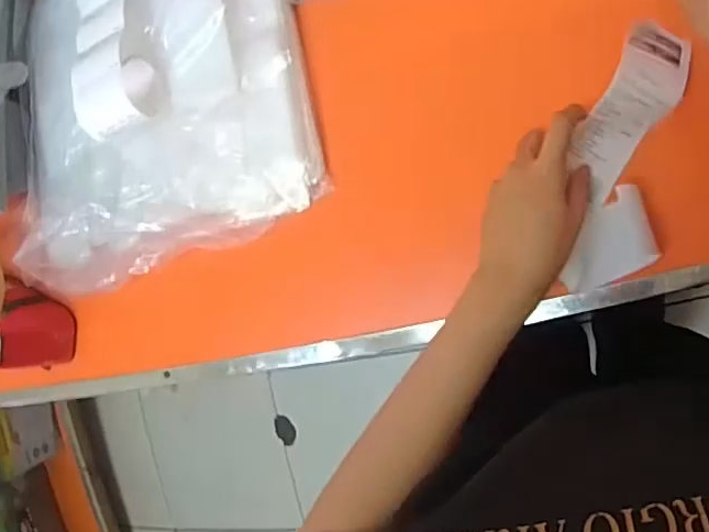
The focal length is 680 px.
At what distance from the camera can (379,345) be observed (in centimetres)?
55.3

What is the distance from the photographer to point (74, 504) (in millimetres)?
1598

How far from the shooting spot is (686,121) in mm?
524

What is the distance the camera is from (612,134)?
0.483m

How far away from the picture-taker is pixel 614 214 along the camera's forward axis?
0.480 metres
